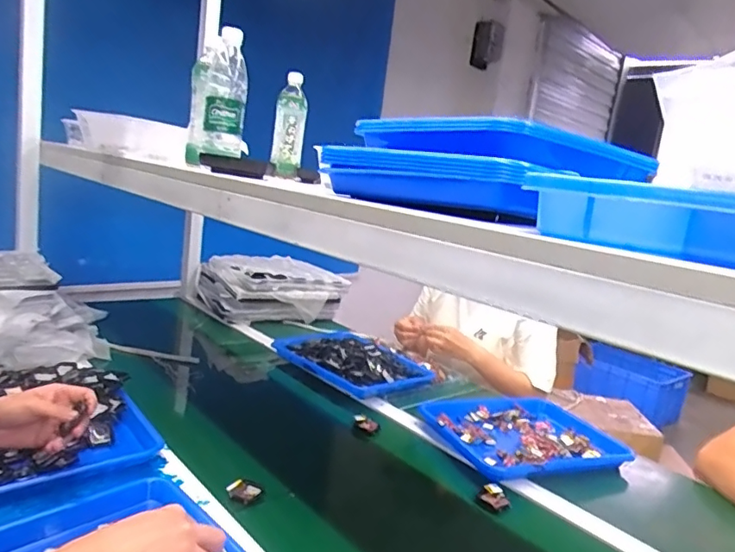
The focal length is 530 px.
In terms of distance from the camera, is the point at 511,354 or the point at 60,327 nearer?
the point at 60,327

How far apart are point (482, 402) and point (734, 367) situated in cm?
79.8

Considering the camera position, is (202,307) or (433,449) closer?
(433,449)

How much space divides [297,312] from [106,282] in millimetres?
890

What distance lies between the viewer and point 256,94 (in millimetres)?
1013

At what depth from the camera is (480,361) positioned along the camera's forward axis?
1223mm

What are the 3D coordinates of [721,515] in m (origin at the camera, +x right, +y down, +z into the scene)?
(0.559, 0.378, 0.842)

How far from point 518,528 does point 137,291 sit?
1.727 meters

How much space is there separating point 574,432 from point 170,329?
1.099 m

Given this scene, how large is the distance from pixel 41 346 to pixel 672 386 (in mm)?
2471

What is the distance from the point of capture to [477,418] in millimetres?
1000

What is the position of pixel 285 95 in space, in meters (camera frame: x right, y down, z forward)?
(-0.161, -0.357, 1.054)

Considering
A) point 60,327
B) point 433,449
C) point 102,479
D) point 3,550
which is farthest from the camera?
point 60,327

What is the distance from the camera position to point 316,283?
1.496 meters

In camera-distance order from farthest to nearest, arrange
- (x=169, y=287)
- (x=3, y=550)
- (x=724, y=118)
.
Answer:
(x=169, y=287), (x=3, y=550), (x=724, y=118)

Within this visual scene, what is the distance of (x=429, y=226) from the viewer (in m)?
0.437

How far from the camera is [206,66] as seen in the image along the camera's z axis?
834mm

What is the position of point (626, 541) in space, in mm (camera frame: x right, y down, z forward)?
(367, 375, 754)

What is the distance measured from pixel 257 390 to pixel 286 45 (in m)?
0.989

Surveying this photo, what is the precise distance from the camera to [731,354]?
0.281 m

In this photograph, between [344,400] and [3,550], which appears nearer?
[3,550]

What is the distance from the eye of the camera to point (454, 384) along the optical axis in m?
1.181

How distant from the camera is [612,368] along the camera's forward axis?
2.548m
